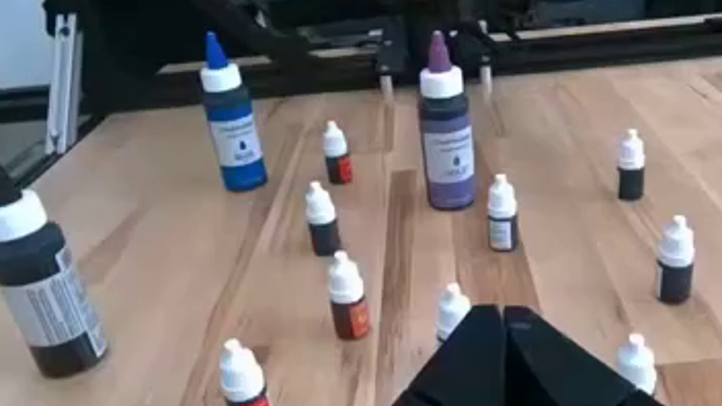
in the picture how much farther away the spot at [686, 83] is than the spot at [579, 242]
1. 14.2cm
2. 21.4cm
2
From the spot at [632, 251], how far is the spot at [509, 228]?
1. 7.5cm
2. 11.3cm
1
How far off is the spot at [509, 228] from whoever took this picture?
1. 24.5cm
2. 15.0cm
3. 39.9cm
3
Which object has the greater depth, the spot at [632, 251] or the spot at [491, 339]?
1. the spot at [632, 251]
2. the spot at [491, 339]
1
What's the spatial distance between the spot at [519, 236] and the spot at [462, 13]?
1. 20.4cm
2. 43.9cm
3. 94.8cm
1
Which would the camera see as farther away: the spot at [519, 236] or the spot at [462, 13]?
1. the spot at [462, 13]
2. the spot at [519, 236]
1
